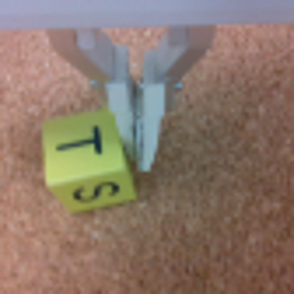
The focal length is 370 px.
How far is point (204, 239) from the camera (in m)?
0.176
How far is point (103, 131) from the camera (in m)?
0.166
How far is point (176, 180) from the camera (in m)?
0.191
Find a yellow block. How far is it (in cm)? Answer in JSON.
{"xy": [85, 166], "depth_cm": 16.0}
